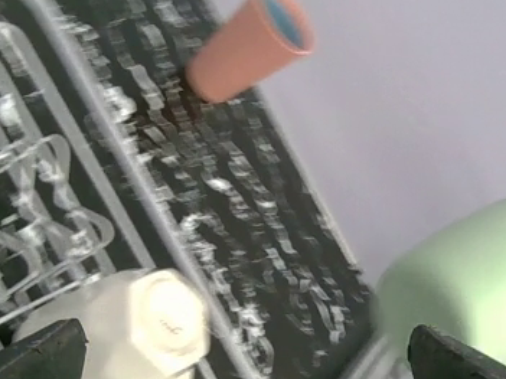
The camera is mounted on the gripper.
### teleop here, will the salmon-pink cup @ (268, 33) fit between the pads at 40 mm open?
No

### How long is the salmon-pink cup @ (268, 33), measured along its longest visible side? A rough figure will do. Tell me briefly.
It's about 150 mm long.

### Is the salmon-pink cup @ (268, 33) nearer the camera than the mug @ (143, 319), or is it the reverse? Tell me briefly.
The mug, by the look of it.

